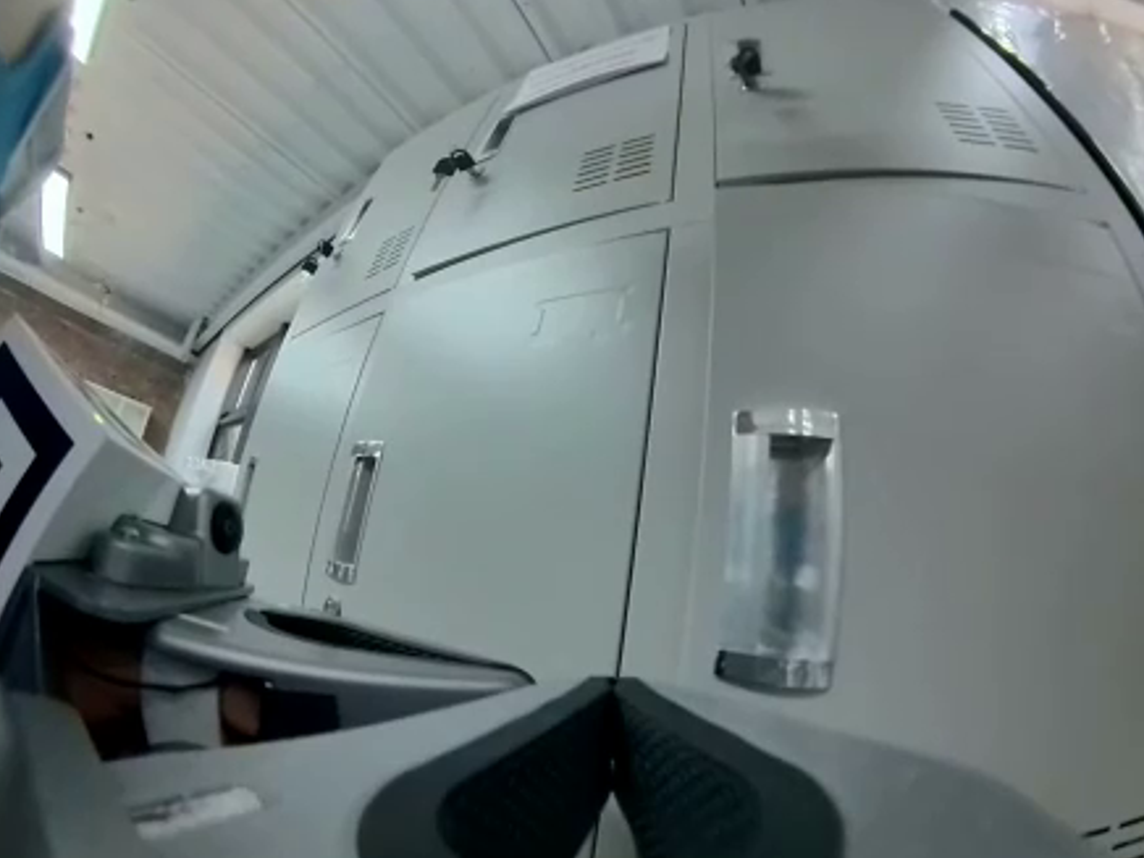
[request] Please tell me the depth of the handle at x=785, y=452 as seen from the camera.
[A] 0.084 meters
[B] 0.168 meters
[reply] [B]
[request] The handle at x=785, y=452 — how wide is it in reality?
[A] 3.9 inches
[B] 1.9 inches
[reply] [B]
